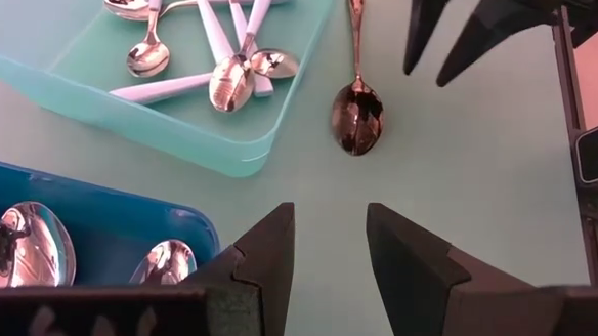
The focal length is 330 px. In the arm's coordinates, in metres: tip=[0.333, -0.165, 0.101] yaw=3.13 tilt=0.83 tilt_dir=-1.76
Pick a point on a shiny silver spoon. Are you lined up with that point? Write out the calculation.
Shiny silver spoon: pixel (34, 256)
Going straight down, the gripper lands at: (287, 266)
Error right in the image ≈ -0.130 m
Error up in the image ≈ -0.002 m
Image right, in the arm's axes = (cos(yaw), sin(yaw)) = (cos(3.13), sin(3.13)) = (-1.000, 0.012)
Image up, in the arm's axes = (-sin(yaw), cos(yaw)) = (-0.012, -1.000)
Move = error right * image right + error up * image up = -0.130 * (-1.000, 0.012) + (-0.002) * (-0.012, -1.000) = (0.130, 0.000) m
Goal = tip + move = (0.333, -0.165) + (0.130, 0.000) = (0.463, -0.165) m
Length of the move = sqrt(0.130^2 + 0.000^2) = 0.130 m
Lined up (within 0.02 m)? 0.130 >= 0.02, so no
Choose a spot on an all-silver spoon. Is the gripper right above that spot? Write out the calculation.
All-silver spoon: pixel (168, 264)
Going straight down, the gripper lands at: (287, 266)
Error right in the image ≈ -0.064 m
Error up in the image ≈ -0.005 m
Image right, in the arm's axes = (cos(yaw), sin(yaw)) = (cos(3.13), sin(3.13)) = (-1.000, 0.012)
Image up, in the arm's axes = (-sin(yaw), cos(yaw)) = (-0.012, -1.000)
Move = error right * image right + error up * image up = -0.064 * (-1.000, 0.012) + (-0.005) * (-0.012, -1.000) = (0.064, 0.004) m
Goal = tip + move = (0.333, -0.165) + (0.064, 0.004) = (0.397, -0.161) m
Length of the move = sqrt(0.064^2 + 0.004^2) = 0.064 m
Lined up (within 0.02 m)? 0.064 >= 0.02, so no
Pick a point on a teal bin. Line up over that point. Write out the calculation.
Teal bin: pixel (51, 43)
Going straight down, the gripper lands at: (287, 266)
Error right in the image ≈ -0.178 m
Error up in the image ≈ 0.153 m
Image right, in the arm's axes = (cos(yaw), sin(yaw)) = (cos(3.13), sin(3.13)) = (-1.000, 0.012)
Image up, in the arm's axes = (-sin(yaw), cos(yaw)) = (-0.012, -1.000)
Move = error right * image right + error up * image up = -0.178 * (-1.000, 0.012) + 0.153 * (-0.012, -1.000) = (0.176, -0.155) m
Goal = tip + move = (0.333, -0.165) + (0.176, -0.155) = (0.509, -0.320) m
Length of the move = sqrt(0.176^2 + (-0.155)^2) = 0.235 m
Already lined up (within 0.02 m)? 0.235 >= 0.02, so no
